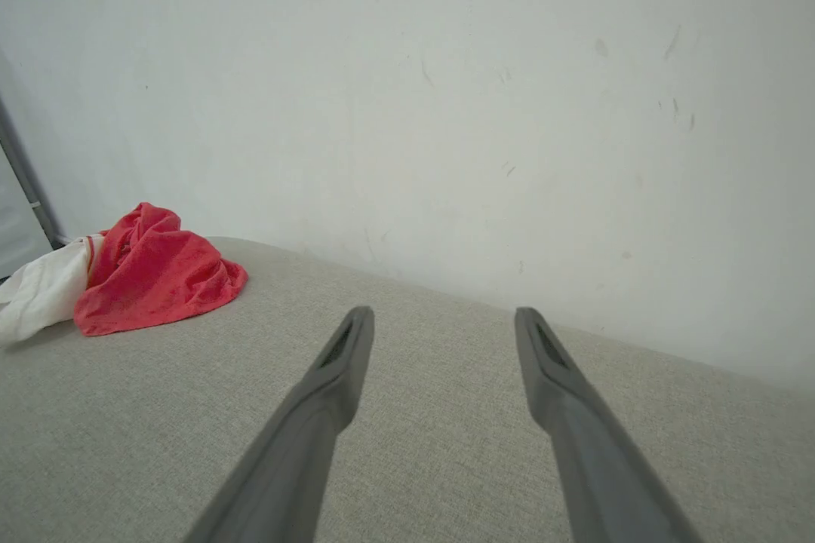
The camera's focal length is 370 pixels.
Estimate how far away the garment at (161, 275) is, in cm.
37.6
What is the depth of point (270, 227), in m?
0.739
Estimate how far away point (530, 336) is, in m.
0.095
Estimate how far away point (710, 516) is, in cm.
20.5
